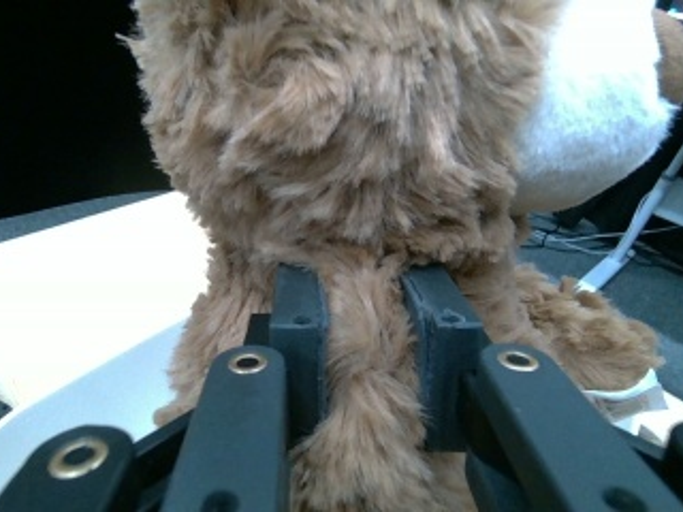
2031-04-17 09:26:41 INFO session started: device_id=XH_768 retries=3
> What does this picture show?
A robot gripper with dark fingers is holding part of a furry brown plush toy, with a white surface and a dark carpeted floor behind it.
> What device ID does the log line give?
The device ID is XH_768.
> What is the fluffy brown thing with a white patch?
It is a plush stuffed animal.
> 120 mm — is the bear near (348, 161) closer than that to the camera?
Yes.
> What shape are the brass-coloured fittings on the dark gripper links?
They are round, like rings.
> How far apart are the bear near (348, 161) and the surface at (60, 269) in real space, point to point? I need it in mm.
450 mm.
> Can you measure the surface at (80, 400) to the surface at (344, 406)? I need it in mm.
164 mm.
